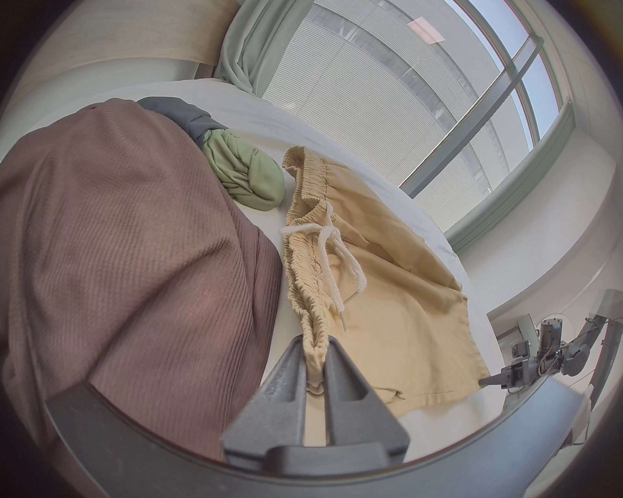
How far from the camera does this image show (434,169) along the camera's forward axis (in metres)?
1.057

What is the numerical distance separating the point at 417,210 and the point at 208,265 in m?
1.150

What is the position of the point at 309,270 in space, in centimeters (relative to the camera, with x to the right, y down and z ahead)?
(-0.2, 1.5, 11.7)

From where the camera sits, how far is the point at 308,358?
6.1 centimetres

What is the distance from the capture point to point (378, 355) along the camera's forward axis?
13.9cm

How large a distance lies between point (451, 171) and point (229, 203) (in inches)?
65.00

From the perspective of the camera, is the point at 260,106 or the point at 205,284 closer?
the point at 205,284

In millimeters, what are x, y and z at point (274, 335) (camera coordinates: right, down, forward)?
(-30, 69, 122)

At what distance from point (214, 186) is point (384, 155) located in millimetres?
1354

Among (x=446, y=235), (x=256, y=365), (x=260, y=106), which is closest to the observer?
(x=256, y=365)

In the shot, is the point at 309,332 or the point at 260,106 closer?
the point at 309,332

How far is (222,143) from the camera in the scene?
0.528 ft

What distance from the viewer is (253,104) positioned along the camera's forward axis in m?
0.522

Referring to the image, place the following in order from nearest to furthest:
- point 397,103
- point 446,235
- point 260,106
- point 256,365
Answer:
1. point 256,365
2. point 260,106
3. point 397,103
4. point 446,235

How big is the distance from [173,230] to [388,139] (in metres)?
1.394

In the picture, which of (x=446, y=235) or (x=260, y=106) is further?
(x=446, y=235)

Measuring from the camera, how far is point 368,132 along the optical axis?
1001mm

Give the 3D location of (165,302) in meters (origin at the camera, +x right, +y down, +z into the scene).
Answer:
(-0.077, 0.028, 0.069)

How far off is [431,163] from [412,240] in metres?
1.370

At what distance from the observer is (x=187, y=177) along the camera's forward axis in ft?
0.369

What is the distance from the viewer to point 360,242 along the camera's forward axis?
20.0 cm

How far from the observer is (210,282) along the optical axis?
0.093m

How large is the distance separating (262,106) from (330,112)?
543 mm
